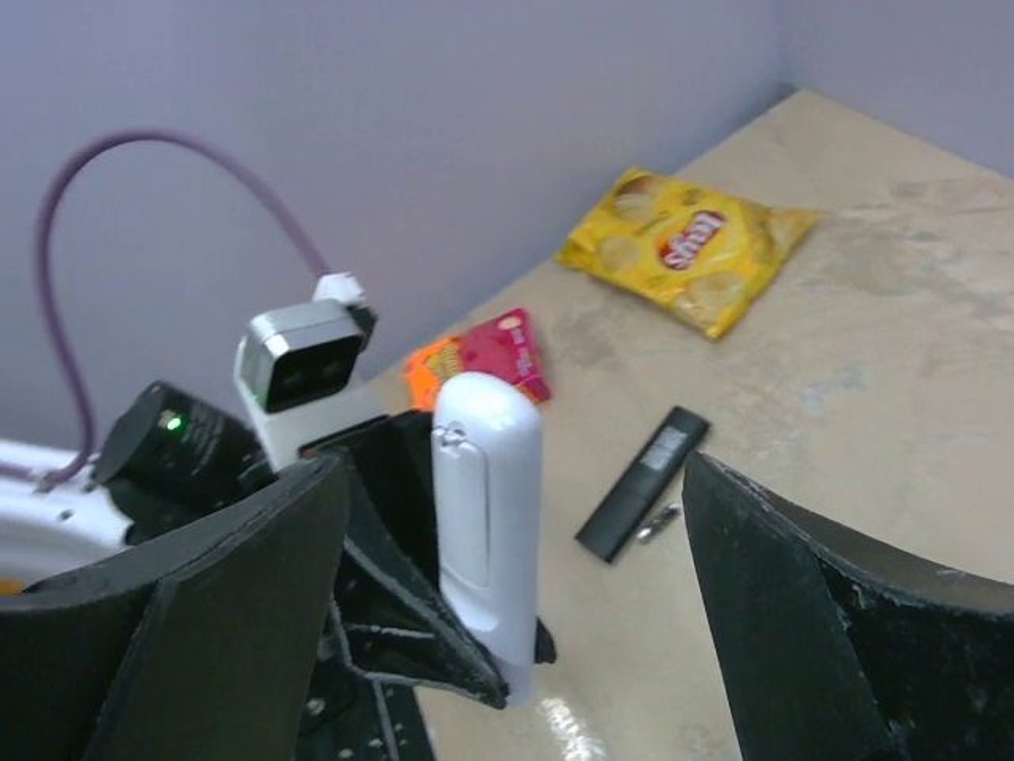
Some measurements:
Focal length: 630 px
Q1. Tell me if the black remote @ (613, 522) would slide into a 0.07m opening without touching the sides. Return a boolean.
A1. true

